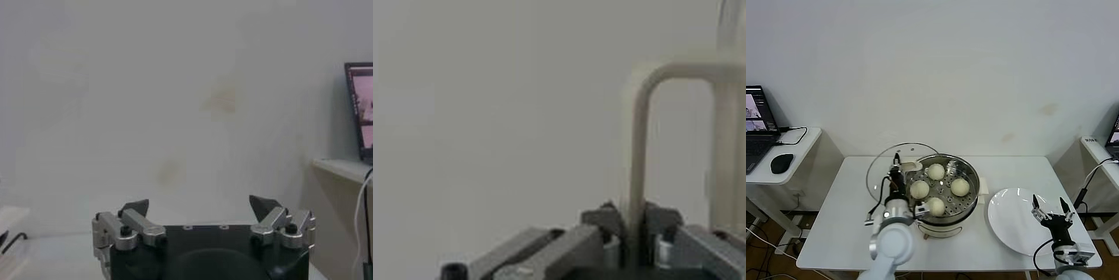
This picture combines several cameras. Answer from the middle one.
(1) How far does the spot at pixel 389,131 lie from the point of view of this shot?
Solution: 57.5 cm
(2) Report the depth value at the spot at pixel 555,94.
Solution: 53.7 cm
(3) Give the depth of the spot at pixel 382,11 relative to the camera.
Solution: 53.5 cm
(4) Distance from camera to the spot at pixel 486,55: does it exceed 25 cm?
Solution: yes
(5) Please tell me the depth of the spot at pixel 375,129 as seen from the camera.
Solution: 57.7 cm
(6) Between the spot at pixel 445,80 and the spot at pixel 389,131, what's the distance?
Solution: 7.8 cm
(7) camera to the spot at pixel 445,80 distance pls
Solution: 55.0 cm
